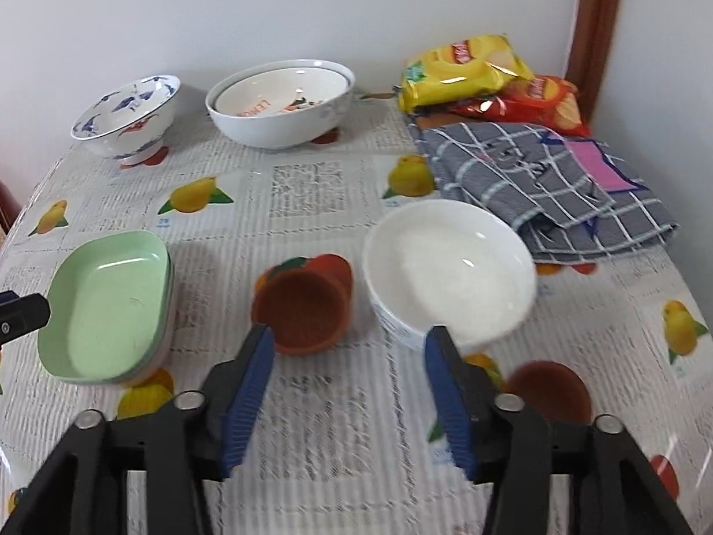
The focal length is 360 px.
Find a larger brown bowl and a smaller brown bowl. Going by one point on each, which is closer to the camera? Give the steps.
Larger brown bowl: at (305, 312), depth ≈ 25.6 cm
Smaller brown bowl: at (553, 390), depth ≈ 20.2 cm
Compare the depths: 20.2 < 25.6
Closer: smaller brown bowl
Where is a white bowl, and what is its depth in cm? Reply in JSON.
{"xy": [449, 272], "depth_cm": 27.5}
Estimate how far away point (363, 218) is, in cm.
34.7
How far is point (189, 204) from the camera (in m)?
0.365
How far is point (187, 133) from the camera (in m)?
0.488
